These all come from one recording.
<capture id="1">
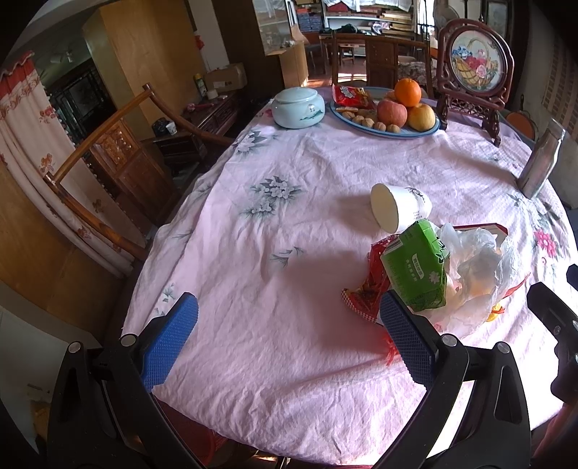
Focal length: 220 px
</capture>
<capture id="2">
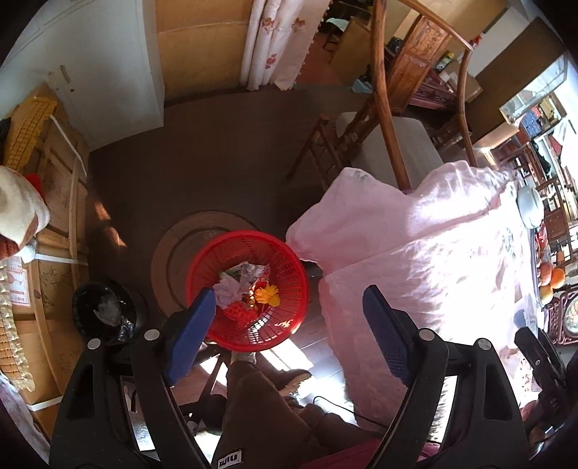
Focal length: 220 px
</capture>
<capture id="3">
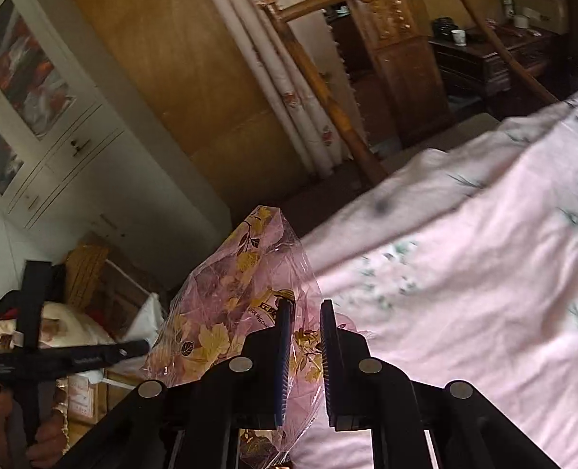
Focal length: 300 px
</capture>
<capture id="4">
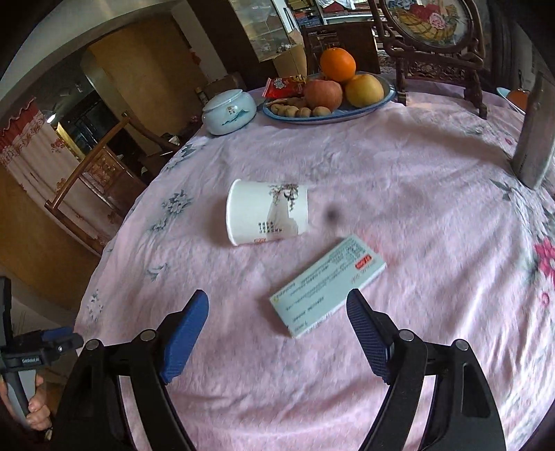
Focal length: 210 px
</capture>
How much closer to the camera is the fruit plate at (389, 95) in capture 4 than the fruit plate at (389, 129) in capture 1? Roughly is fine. 5 in
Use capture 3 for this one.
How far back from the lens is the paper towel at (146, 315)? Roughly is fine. 12 in
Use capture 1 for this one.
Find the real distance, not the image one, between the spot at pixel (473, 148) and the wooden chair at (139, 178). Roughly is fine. 42 in
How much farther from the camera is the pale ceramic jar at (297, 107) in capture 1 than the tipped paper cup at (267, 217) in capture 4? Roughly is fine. 10 in
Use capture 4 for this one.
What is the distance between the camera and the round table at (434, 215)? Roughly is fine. 7 in
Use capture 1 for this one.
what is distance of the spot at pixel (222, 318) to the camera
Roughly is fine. 11 in
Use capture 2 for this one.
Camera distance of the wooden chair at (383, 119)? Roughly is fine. 18 in
